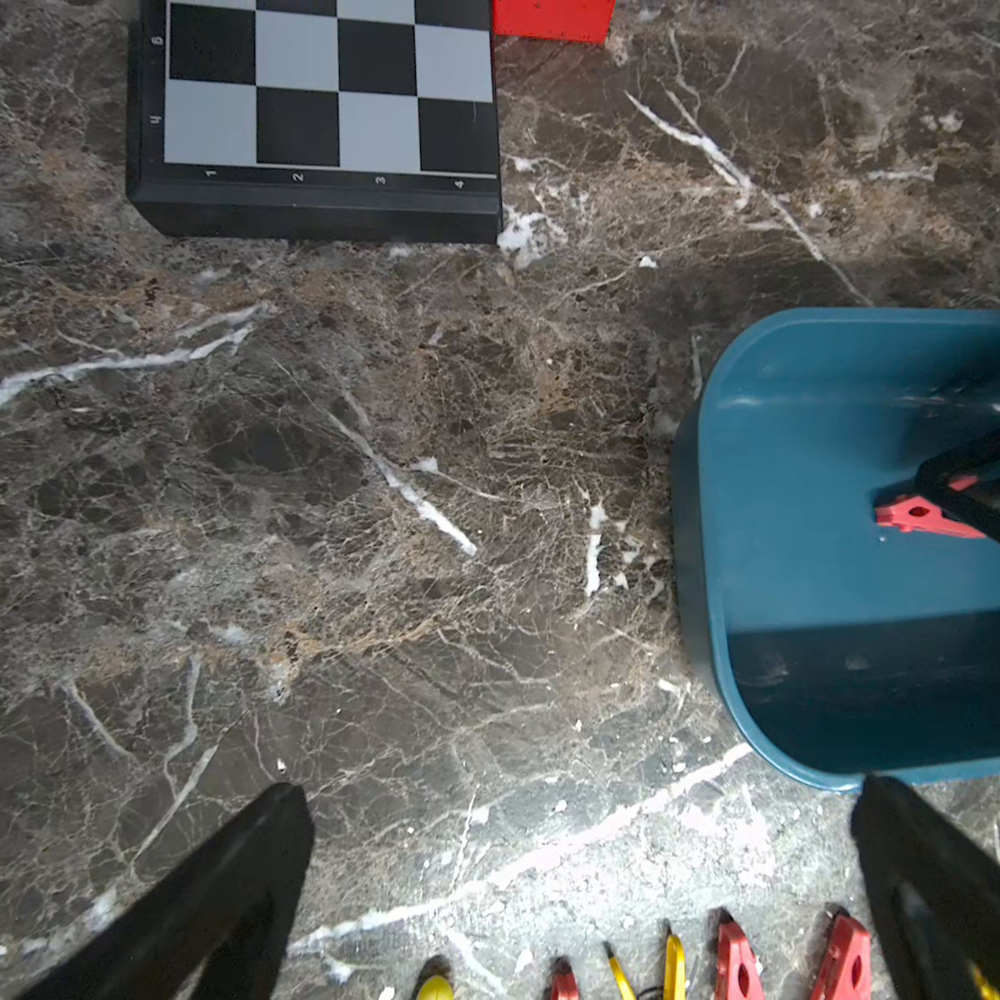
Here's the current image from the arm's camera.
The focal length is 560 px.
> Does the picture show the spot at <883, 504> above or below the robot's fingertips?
Above
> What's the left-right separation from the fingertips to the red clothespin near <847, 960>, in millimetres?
Right 117 mm
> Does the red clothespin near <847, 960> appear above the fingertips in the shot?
No
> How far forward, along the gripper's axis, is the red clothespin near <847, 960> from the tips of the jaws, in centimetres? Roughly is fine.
About 7 cm
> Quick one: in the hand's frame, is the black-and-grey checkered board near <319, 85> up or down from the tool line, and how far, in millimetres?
Up 121 mm
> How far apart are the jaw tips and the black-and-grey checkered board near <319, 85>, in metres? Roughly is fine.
About 0.27 m
